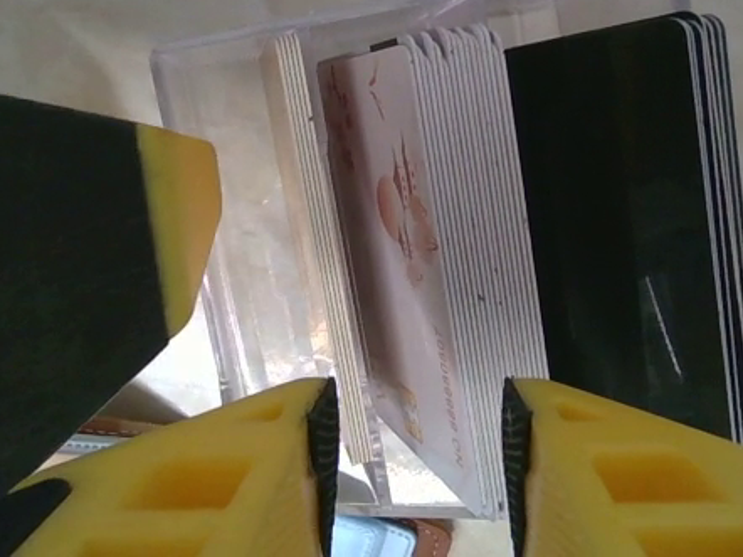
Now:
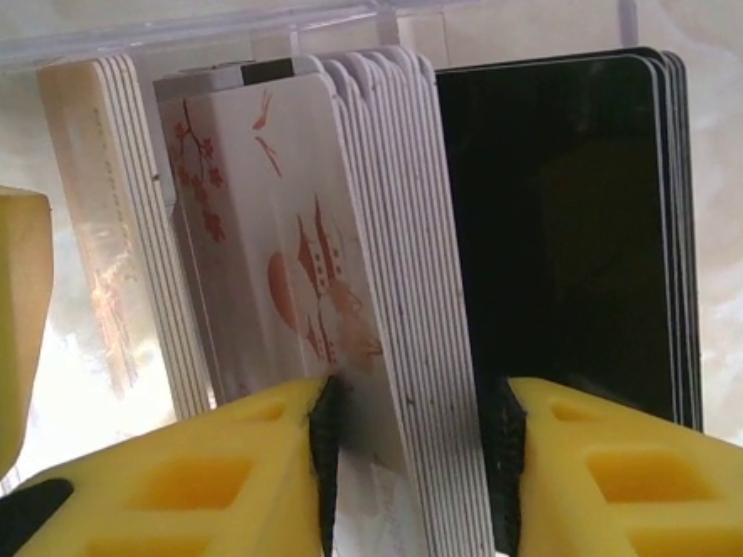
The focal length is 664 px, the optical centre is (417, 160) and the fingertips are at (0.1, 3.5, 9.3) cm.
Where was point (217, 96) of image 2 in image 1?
[350, 62]
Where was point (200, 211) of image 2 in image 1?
[340, 148]
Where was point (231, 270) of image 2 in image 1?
[357, 190]
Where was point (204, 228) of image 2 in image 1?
[342, 160]
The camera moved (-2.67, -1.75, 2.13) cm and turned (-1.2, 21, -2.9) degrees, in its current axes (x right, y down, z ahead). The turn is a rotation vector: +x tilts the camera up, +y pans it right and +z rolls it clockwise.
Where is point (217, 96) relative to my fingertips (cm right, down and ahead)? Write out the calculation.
Same point in image 1: (350, 62)
Lens distortion: small
With the camera's turn undone = (350, 62) rotated by (1.2, -21, 2.9) degrees = (88, 25)
Disparity in x = 88 - 217 = -129 px
Pixels from centre = 88 - 417 = -329 px
Depth = (focal length × move right - pixels from centre × move ahead) / disparity = (664 × (-2.67) - (-329) × 2.13) / (-129) = (-1772.88 - (-700.77)) / (-129) = -1072.11 / (-129) = 8.3 cm
Right of the camera = (x - centre x) × depth / focal length = (217 - 417) × 8.3 / 664 = -2.5 cm
Down from the camera = (y - centre y) × depth / focal length = (96 - 160) × 8.3 / 664 = -0.8 cm
Offset = (right, down, depth) - fingertips = (-2.5, -0.8, 8.3) - (0.1, 3.5, 9.3) = (-2.6, -4.3, -1.0) cm
Between the fingers? no
